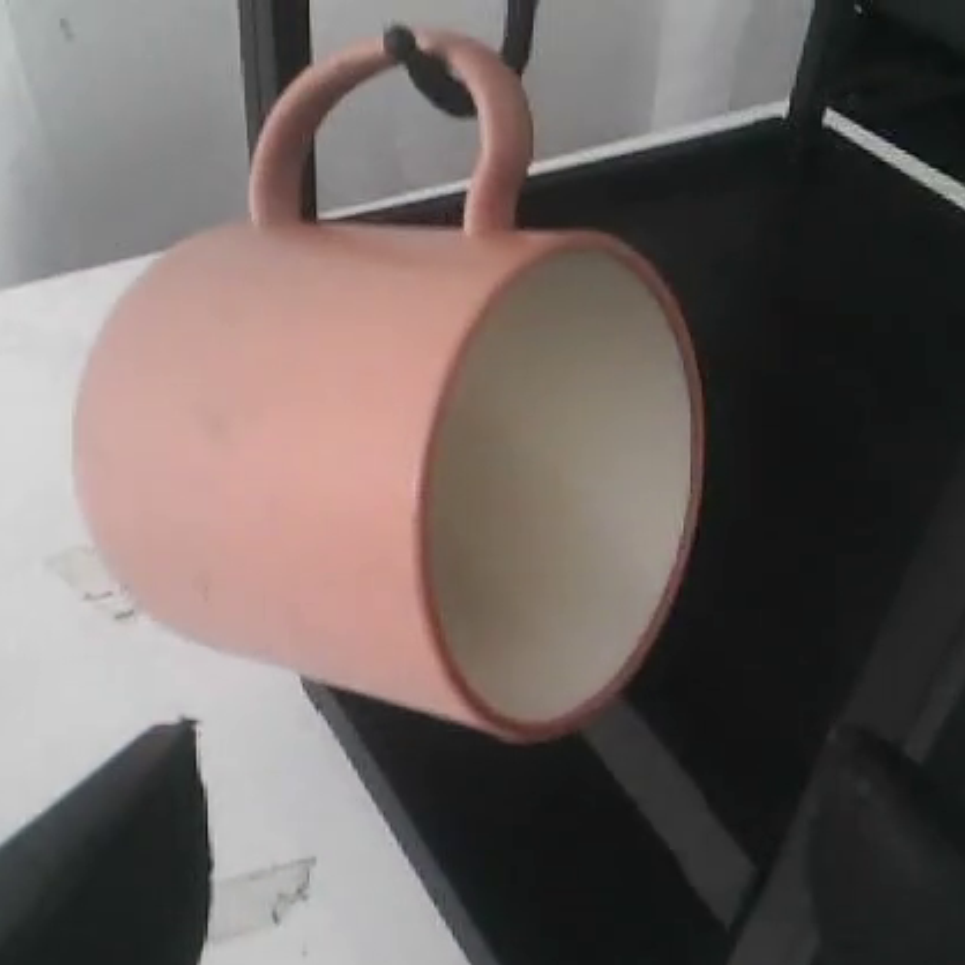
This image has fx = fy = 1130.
jaw alignment to the mug at pixel x=393, y=460 (mm; count right and down as positive) = -17, -21
forward gripper travel left to the mug at pixel x=393, y=460 (mm) = 53
